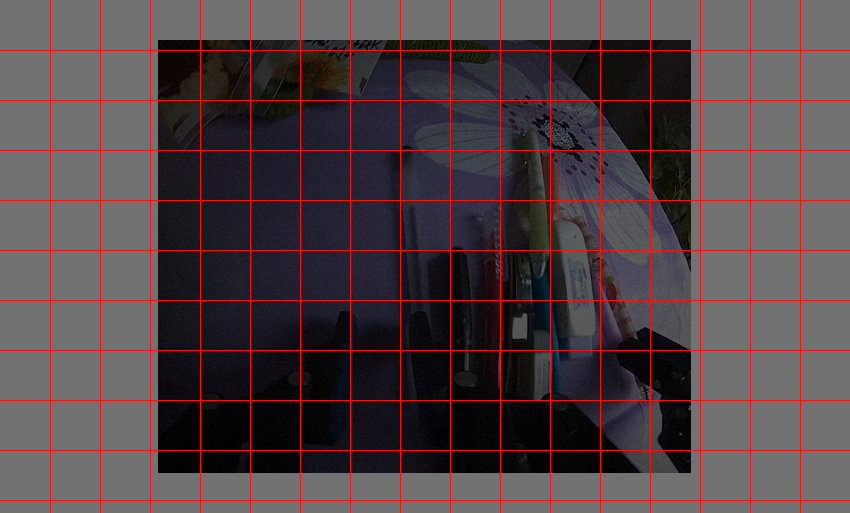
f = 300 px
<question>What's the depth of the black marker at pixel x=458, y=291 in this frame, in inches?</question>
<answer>5.6 inches</answer>
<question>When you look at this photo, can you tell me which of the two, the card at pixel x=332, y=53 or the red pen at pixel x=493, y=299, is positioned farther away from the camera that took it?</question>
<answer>The card</answer>
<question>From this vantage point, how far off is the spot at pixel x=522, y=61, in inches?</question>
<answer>11.5 inches</answer>
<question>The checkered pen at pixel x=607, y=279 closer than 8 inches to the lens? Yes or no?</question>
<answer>Yes</answer>
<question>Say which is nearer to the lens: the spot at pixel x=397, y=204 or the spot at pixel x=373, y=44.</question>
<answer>The spot at pixel x=397, y=204</answer>
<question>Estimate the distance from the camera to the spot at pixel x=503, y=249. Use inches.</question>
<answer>6.4 inches</answer>
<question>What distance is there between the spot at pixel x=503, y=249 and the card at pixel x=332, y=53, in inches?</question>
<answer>7.4 inches</answer>
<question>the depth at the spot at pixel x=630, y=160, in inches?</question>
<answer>9.9 inches</answer>
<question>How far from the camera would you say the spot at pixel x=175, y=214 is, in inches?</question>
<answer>2.6 inches</answer>
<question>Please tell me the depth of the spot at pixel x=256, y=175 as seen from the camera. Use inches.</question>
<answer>6.1 inches</answer>
